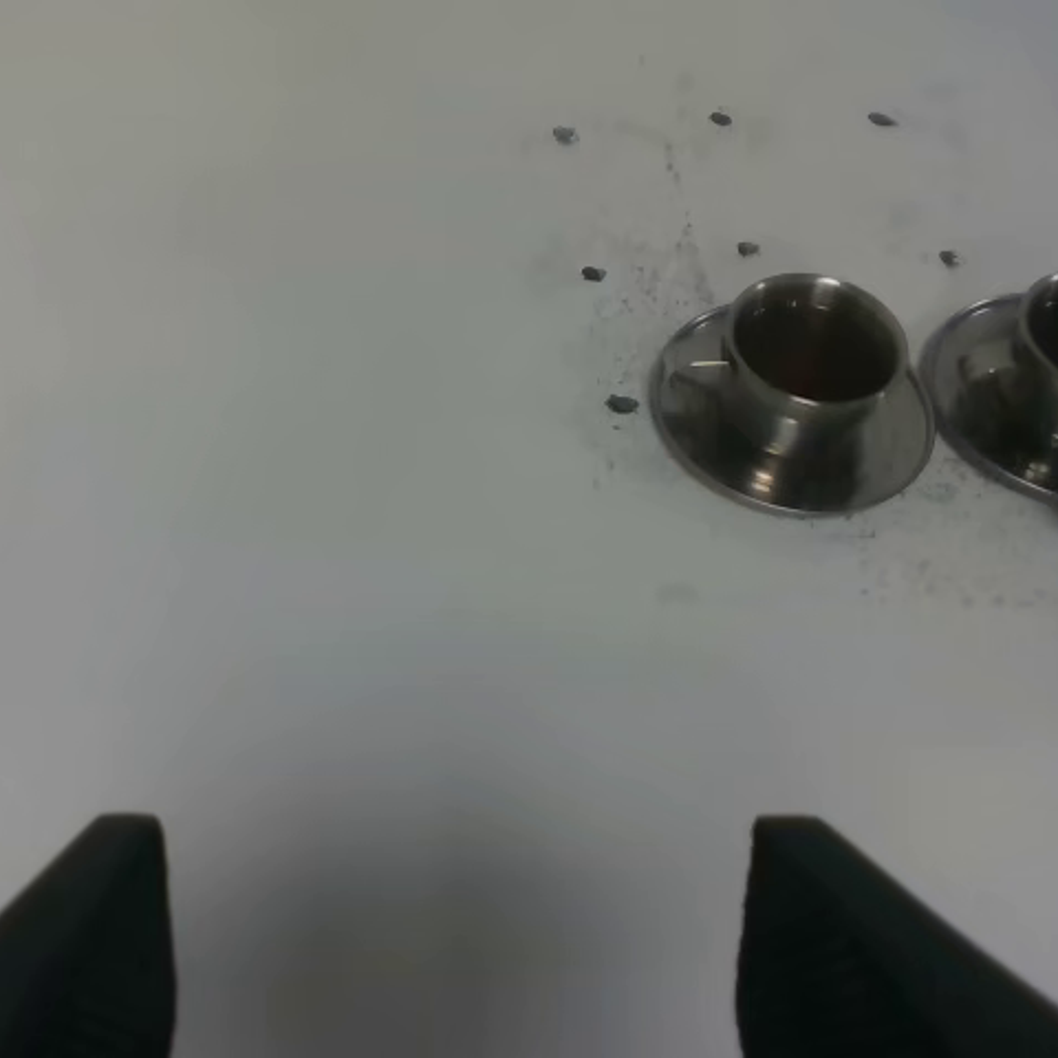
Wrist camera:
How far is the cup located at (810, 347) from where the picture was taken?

~0.447 meters

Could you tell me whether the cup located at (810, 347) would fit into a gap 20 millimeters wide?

no

